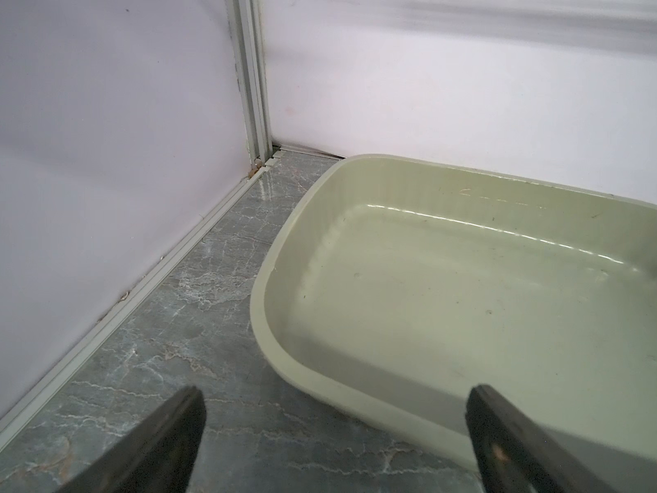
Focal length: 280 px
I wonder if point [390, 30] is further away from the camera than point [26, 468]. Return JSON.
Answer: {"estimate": true}
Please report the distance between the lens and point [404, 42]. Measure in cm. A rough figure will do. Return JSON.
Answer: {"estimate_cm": 35}
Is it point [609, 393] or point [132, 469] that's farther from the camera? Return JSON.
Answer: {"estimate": "point [609, 393]"}
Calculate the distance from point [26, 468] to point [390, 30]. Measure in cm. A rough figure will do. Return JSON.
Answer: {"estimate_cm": 49}
